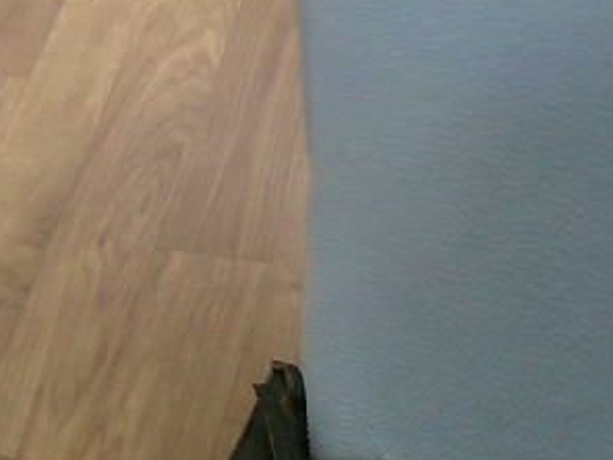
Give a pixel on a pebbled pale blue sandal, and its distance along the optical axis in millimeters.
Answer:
[595,117], 66 millimeters

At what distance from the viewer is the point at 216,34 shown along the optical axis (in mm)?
784

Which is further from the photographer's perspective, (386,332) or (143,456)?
(143,456)

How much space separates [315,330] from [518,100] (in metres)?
0.03

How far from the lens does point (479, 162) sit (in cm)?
7.0

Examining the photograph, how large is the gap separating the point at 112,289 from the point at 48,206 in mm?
129

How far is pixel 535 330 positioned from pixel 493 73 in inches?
0.84

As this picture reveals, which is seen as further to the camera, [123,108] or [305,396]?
[123,108]

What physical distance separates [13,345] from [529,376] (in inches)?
27.20

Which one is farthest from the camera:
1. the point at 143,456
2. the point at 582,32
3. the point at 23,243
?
the point at 23,243

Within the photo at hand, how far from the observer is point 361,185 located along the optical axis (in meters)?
0.08

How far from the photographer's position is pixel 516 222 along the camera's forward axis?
6.8cm

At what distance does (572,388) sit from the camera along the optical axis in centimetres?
6.7

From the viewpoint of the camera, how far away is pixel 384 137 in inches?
3.02

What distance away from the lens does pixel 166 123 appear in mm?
752

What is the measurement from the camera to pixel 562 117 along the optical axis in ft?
0.22

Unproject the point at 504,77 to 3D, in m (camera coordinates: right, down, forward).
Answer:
(0.016, -0.013, 0.069)

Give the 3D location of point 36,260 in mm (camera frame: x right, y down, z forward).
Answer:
(-245, 27, 732)
